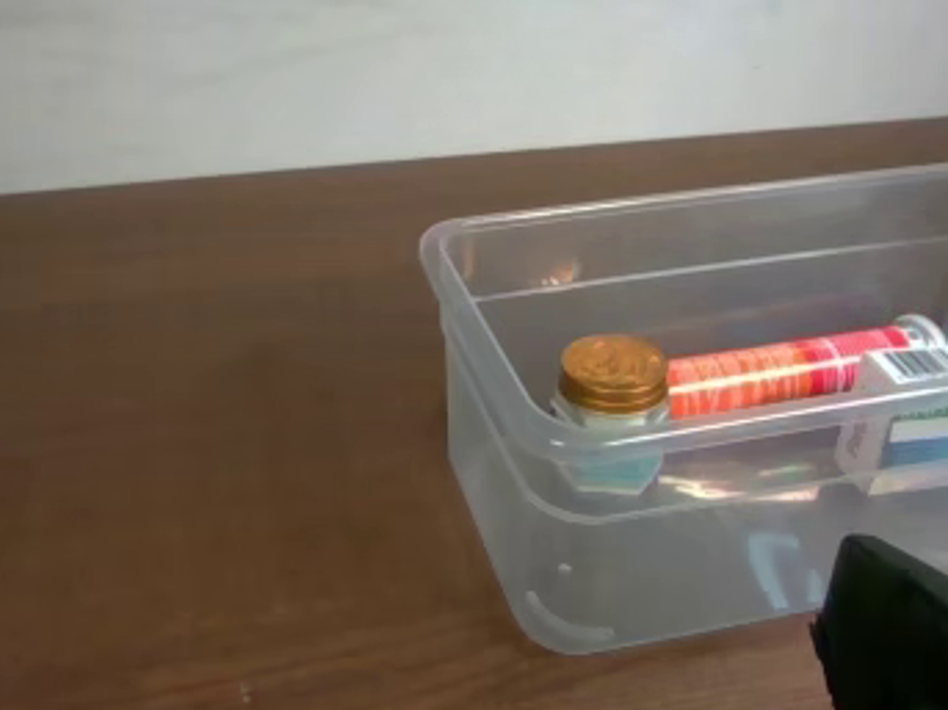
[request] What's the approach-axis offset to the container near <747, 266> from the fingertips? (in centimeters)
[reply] 25.9 cm
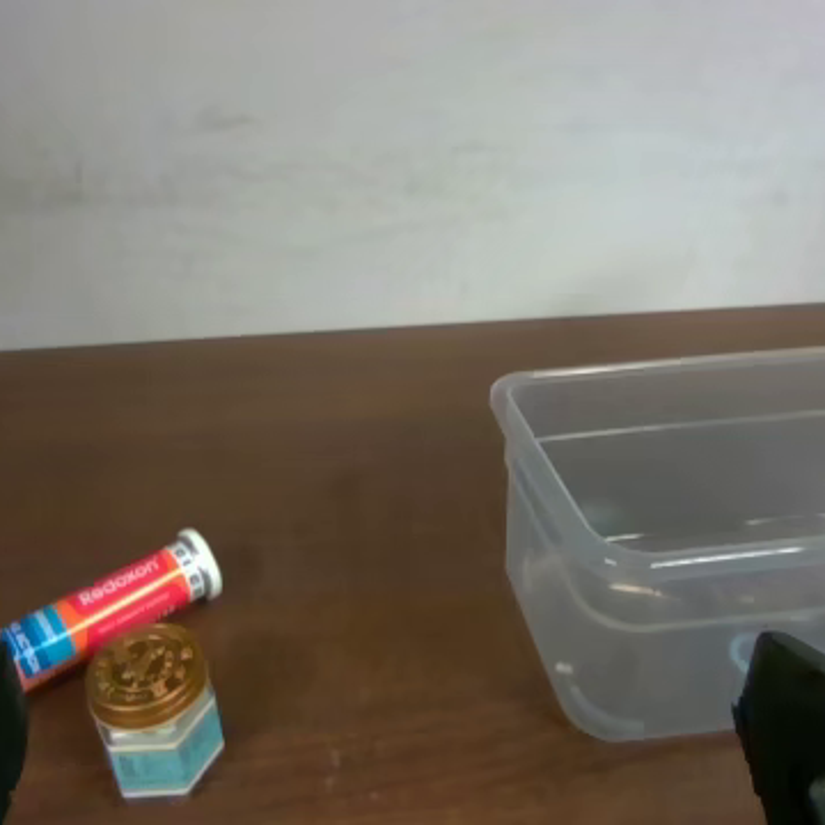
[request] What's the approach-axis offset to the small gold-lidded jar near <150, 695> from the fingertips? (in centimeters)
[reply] 10.7 cm
